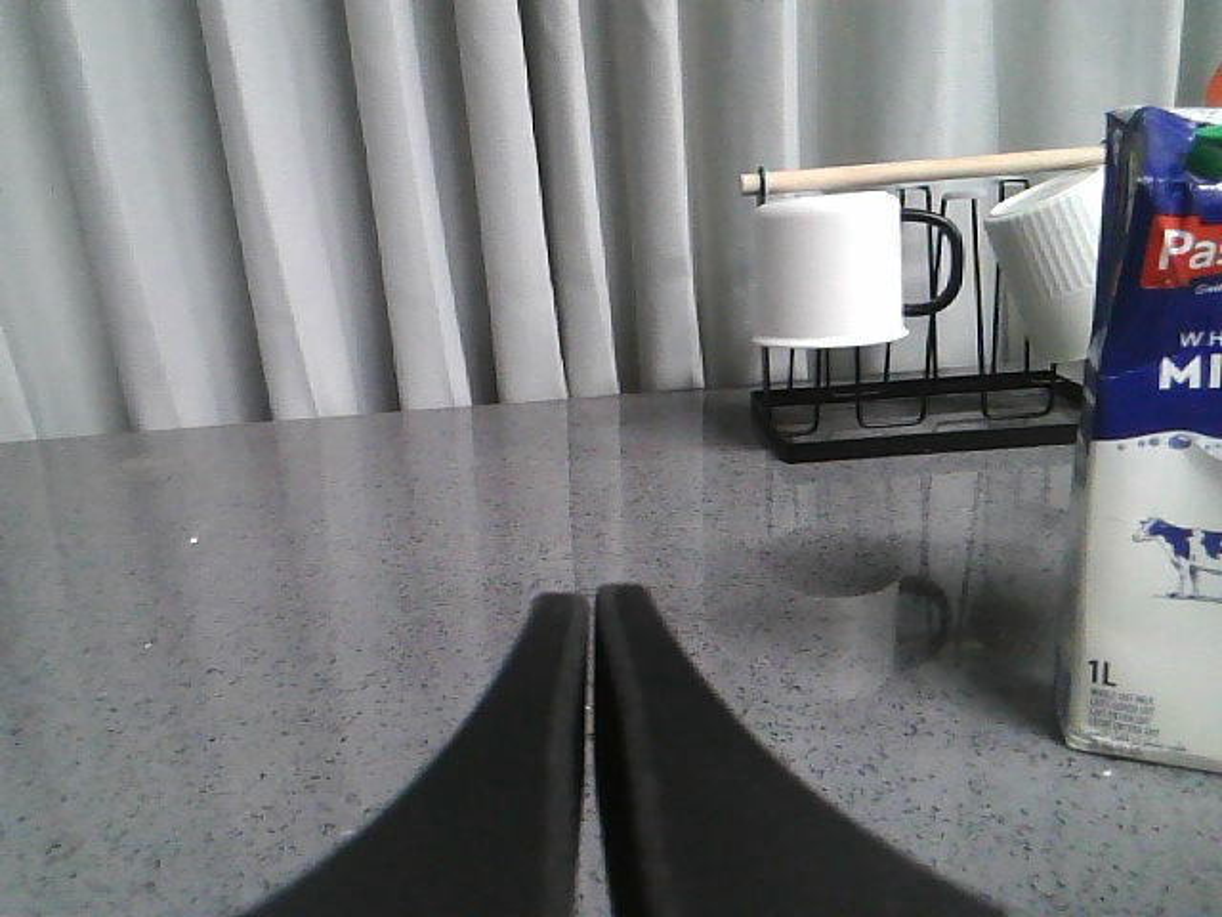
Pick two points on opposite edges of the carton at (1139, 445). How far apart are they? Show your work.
True size ≈ 19.8 cm
Opposite edges: (1139, 109), (1139, 757)
Apparent size = 757 - 109 = 648 px
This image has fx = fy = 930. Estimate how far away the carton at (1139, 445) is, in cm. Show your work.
Depth = focal length · true size / apparent size = 930 · 19.8 / 648 = 28.4 cm
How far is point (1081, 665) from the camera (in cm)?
29.9
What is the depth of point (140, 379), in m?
0.756
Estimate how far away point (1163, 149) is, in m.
0.259
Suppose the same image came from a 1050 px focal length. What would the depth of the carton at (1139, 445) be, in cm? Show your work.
Depth = focal length · true size / apparent size = 1050 · 19.8 / 648 = 32.1 cm
